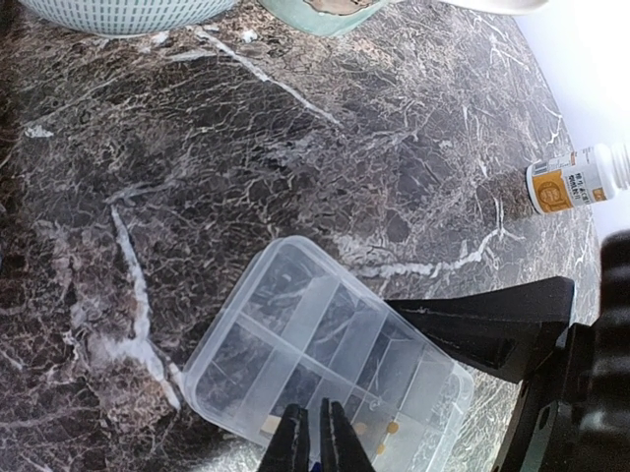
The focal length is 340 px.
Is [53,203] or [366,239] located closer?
[53,203]

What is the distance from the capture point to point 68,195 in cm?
9.1

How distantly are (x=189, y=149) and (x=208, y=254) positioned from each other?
3.9 cm

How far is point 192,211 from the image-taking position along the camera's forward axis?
112 mm

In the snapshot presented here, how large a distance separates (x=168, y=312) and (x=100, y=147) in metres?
0.061

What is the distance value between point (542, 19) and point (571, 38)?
0.064 meters

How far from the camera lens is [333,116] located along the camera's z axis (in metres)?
0.153

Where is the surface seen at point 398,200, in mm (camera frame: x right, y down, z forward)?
(46, -19, 165)

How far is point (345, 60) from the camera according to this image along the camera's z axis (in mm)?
165

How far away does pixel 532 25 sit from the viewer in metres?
0.437

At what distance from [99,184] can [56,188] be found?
0.015 metres

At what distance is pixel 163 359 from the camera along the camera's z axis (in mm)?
99

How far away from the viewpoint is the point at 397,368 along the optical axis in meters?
0.140

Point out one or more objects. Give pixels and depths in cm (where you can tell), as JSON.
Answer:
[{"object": "container", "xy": [295, 334], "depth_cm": 12.4}, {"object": "amber pill bottle", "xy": [576, 182], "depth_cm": 22.1}, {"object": "tan pill", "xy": [271, 426]}]

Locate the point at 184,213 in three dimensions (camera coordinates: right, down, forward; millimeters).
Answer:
(-42, -8, 111)

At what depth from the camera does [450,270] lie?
0.179m

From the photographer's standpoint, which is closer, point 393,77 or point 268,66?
point 268,66
